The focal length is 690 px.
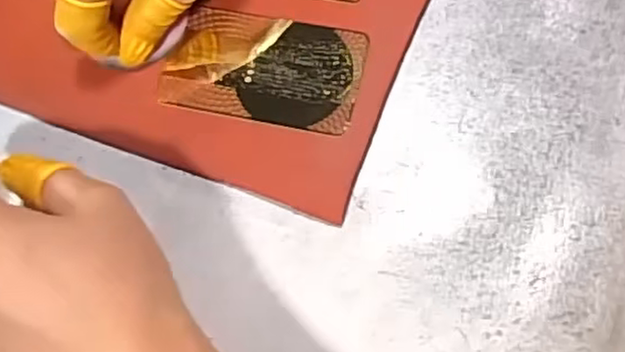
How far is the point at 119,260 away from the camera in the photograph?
9.18 inches

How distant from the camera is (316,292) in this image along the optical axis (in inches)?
10.76

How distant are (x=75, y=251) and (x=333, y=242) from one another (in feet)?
0.320

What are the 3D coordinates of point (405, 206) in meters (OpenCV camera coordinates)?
(0.038, 0.012, 0.278)

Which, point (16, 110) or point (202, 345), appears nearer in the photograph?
point (202, 345)

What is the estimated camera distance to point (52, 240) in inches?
9.01

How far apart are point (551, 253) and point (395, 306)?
0.064 m

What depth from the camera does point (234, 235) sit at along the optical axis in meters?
0.286

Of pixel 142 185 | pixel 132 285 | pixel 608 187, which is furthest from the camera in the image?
pixel 142 185

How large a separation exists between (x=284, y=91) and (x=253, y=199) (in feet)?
0.155

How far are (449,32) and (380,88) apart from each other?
0.135 feet

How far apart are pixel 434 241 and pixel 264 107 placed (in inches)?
3.54

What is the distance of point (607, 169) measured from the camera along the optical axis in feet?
0.883

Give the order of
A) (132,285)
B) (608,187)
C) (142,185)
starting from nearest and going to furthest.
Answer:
1. (132,285)
2. (608,187)
3. (142,185)

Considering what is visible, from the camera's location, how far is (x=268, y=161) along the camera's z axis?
0.289 metres

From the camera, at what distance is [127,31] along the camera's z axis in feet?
0.948

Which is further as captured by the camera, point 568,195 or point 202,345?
point 568,195

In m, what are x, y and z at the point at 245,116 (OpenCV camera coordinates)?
(-0.028, -0.026, 0.293)

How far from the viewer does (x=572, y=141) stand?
0.902ft

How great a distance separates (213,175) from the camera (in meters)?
0.293

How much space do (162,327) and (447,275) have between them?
0.355 feet

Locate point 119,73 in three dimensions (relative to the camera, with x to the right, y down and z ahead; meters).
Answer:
(-0.085, -0.046, 0.307)

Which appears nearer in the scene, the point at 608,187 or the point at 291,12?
the point at 608,187
